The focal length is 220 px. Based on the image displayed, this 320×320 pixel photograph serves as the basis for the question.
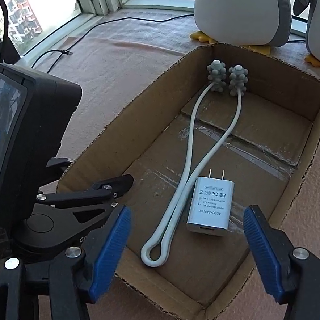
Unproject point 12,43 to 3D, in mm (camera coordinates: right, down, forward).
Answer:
(-344, -252, 375)

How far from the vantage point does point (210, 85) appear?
260 mm

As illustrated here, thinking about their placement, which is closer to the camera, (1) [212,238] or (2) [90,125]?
(1) [212,238]

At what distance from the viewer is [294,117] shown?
0.235 m

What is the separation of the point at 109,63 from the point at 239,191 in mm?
322

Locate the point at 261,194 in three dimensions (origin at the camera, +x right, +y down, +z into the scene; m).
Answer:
(0.098, 0.034, 0.201)

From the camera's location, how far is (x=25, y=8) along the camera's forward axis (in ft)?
1.317

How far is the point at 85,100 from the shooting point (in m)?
0.340

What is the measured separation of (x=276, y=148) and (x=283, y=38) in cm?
21.6

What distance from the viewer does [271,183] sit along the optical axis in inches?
8.04

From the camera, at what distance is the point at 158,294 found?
0.142 m

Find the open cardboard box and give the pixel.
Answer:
(317, 149)

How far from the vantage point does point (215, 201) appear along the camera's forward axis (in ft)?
0.605

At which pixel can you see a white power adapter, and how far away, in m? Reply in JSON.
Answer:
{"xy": [209, 207], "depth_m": 0.181}

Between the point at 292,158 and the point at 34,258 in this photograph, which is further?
the point at 292,158

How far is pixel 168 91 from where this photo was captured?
9.78 inches

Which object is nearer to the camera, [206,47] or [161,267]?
[161,267]

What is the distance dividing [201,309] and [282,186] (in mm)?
140

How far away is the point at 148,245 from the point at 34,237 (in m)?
0.106
